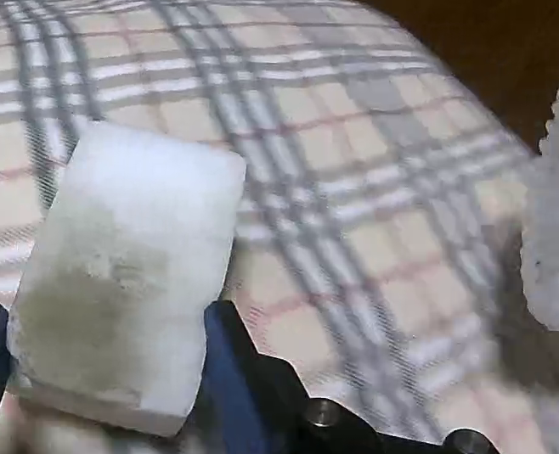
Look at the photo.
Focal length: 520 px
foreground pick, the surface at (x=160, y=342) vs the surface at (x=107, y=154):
The surface at (x=160, y=342).
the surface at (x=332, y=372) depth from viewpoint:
17.0 centimetres.
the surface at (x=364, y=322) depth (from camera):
18.6 centimetres.
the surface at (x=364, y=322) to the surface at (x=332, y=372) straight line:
2.5 centimetres.
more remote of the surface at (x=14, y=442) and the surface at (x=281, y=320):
The surface at (x=281, y=320).
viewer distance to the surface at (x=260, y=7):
28.7 centimetres.
